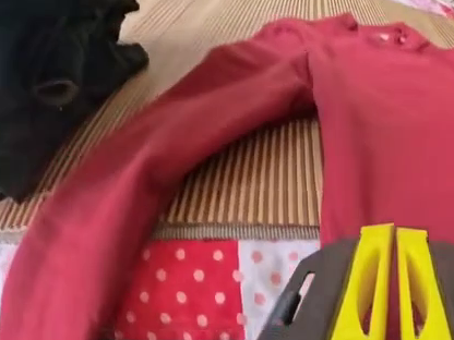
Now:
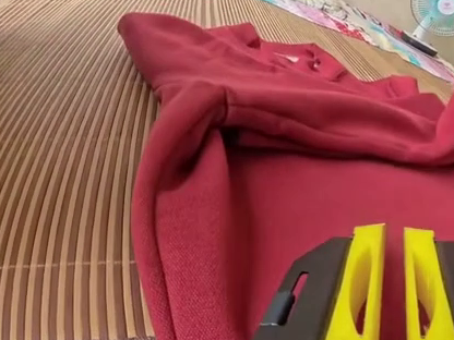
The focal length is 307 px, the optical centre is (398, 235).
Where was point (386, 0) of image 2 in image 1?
out of view
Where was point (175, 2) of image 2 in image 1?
[290, 5]
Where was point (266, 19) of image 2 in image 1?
[373, 12]
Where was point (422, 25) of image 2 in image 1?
out of view
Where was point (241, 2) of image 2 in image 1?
out of view
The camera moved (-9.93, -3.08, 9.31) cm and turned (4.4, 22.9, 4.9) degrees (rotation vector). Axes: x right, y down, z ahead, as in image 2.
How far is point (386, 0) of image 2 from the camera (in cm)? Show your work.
In image 1: out of view, so can't triangulate
Depth by eye ≈ 185.8 cm
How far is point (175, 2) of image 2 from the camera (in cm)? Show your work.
In image 1: (290, 5)
Lens distortion: too large to triangulate
Depth by eye ≈ 45.1 cm
